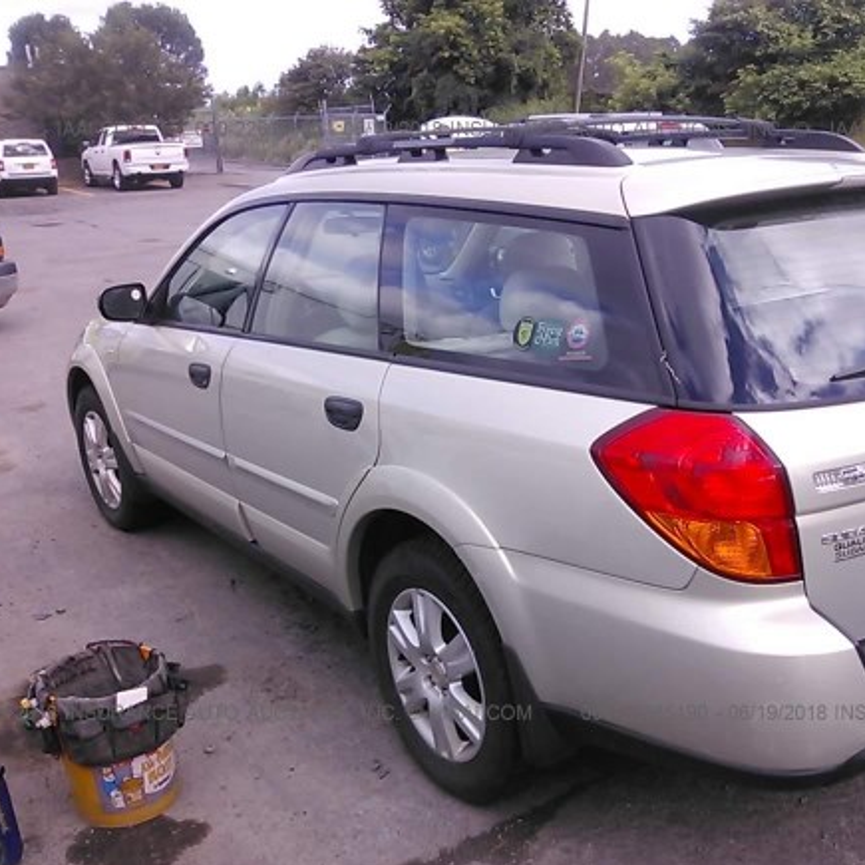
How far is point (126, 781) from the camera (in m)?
2.893
